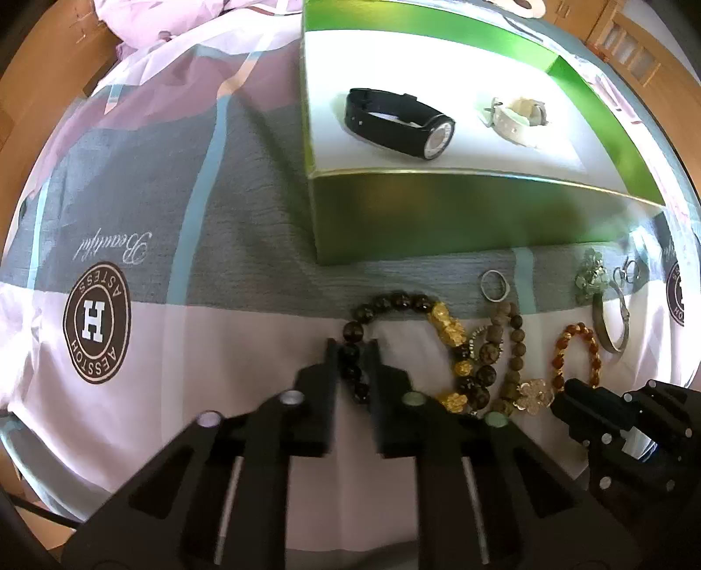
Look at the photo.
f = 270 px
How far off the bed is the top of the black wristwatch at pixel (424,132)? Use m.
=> 0.033
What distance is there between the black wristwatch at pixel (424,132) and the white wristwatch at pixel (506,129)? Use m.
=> 0.099
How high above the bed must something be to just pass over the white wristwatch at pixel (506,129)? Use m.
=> 0.033
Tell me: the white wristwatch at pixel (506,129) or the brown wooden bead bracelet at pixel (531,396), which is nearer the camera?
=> brown wooden bead bracelet
